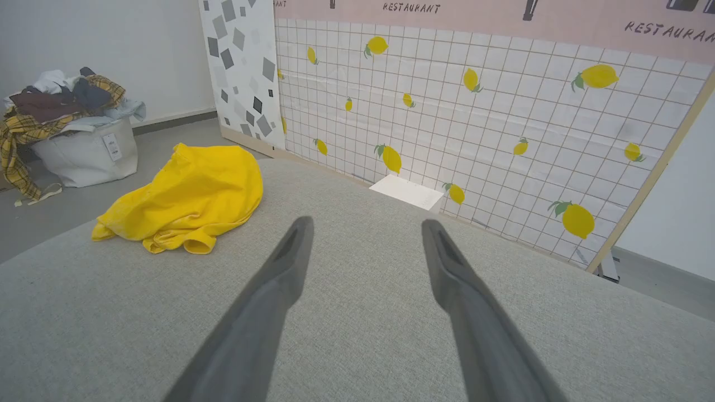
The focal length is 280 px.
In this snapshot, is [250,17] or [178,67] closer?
[250,17]

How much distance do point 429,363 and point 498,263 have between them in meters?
0.17

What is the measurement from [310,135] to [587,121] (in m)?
0.95

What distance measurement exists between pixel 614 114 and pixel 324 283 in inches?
30.15

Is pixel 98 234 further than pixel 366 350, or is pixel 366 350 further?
pixel 98 234

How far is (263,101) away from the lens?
1.28 meters

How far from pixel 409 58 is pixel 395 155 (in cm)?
32.0

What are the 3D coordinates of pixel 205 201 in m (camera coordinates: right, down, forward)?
(-0.190, 0.003, 0.343)

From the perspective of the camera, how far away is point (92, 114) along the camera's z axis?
104.8 cm

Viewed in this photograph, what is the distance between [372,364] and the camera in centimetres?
22.8

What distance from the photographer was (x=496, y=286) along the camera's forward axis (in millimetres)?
309

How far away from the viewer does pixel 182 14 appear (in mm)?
1552

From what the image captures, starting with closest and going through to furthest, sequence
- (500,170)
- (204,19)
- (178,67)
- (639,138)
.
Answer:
1. (639,138)
2. (500,170)
3. (204,19)
4. (178,67)

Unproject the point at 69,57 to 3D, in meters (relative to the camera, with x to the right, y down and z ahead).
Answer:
(-1.411, -0.699, 1.267)

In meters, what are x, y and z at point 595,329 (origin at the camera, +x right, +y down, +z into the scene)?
(0.242, 0.133, 0.269)

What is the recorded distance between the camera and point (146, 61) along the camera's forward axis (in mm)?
1517

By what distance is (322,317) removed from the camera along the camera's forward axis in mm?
263

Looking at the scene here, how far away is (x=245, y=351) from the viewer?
0.06 m

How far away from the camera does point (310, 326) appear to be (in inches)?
10.02

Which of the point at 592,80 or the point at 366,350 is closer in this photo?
the point at 366,350

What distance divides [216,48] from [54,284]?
1366 mm

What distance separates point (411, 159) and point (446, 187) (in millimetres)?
155

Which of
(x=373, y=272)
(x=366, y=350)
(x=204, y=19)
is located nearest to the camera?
(x=366, y=350)
